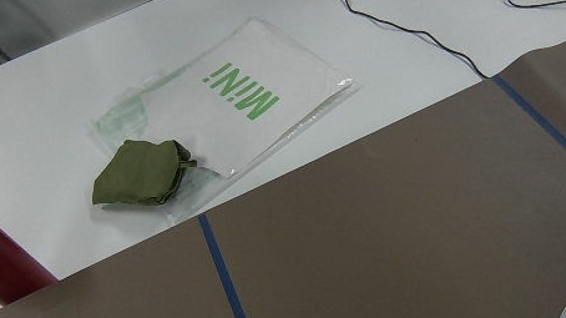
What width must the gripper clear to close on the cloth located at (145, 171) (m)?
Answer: approx. 0.12 meters
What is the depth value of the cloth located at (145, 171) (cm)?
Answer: approx. 83 centimeters
